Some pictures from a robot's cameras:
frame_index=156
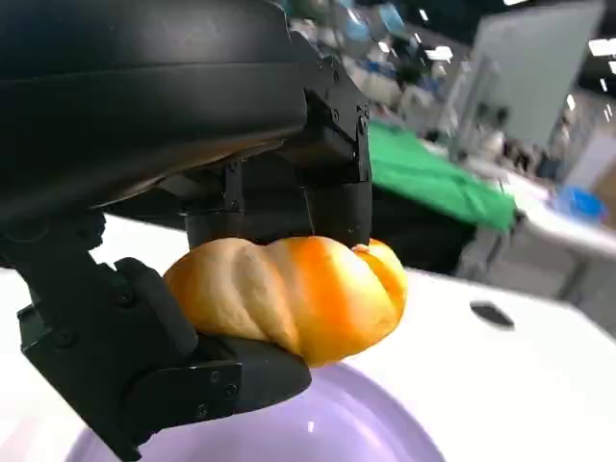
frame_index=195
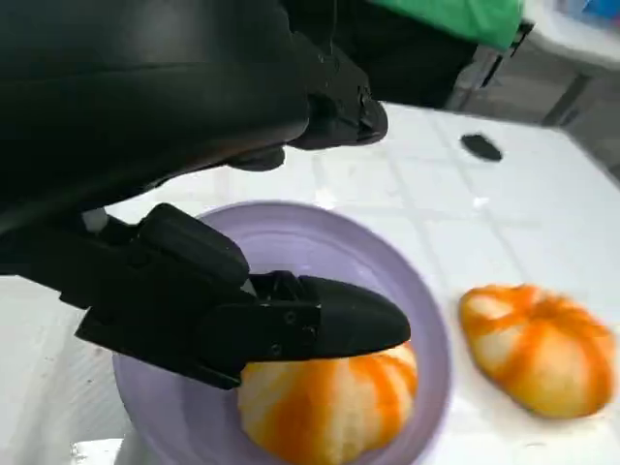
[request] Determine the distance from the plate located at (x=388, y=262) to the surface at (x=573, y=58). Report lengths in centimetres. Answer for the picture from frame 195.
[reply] 71.8
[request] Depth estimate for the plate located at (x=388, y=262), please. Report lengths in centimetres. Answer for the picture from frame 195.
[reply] 28.7
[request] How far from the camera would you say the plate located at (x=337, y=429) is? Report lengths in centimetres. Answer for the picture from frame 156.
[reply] 24.3
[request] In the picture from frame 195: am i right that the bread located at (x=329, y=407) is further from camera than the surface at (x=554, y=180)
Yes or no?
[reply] No
